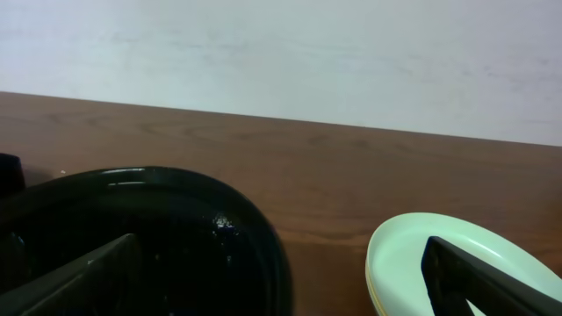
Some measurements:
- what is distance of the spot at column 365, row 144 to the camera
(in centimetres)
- 53.3 cm.
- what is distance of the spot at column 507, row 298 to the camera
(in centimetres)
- 6.1 cm.
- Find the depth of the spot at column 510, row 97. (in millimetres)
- 551 mm.
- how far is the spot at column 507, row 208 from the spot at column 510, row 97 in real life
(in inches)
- 11.1 in.
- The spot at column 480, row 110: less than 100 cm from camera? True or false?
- True.
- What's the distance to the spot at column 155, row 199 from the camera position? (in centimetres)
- 35.6 cm.
